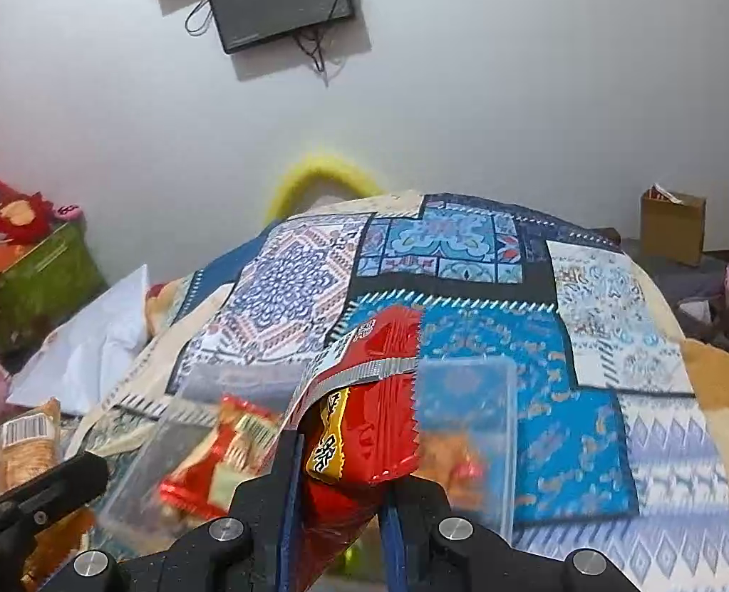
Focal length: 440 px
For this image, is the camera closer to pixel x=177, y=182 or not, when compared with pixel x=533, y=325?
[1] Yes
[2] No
2

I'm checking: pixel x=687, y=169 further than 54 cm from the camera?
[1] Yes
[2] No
1

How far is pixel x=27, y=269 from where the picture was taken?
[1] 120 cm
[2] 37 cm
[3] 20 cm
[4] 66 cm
1

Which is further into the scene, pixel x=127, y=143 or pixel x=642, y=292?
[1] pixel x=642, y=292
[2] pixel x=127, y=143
2

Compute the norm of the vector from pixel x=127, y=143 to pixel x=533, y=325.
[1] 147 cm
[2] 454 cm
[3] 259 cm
1

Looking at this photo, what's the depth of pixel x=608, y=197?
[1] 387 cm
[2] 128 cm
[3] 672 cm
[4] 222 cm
2

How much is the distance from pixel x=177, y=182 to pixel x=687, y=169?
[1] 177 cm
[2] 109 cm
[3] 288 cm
1

